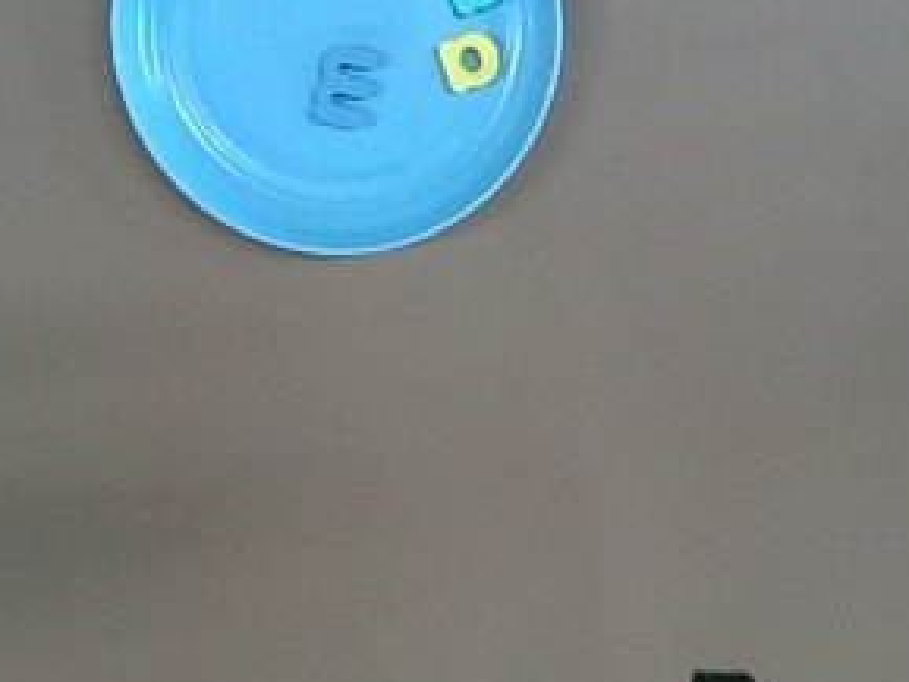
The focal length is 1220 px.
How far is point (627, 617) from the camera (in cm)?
61.3
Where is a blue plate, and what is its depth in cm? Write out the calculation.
Pixel: (334, 23)
Edge pixels: (114, 26), (561, 26)
Size in pixels = 561 − 114 = 447 px
Actual size ≈ 19.6 cm
Depth = focal length × actual size / size in pixels = 1220 × 19.6 / 447 = 53.5 cm
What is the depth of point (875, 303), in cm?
58.7
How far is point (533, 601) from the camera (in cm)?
61.0
